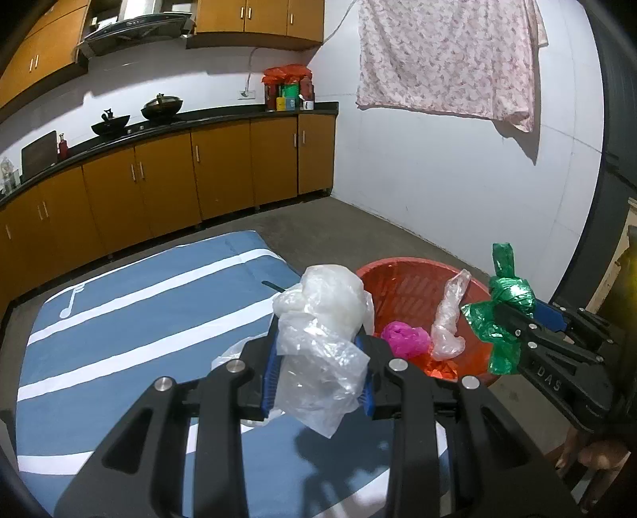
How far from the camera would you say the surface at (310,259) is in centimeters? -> About 131 cm
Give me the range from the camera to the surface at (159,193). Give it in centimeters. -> About 126 cm
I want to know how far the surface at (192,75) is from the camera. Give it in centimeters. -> About 136 cm
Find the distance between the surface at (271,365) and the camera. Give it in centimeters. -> About 8 cm
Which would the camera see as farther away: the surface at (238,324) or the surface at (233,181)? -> The surface at (233,181)
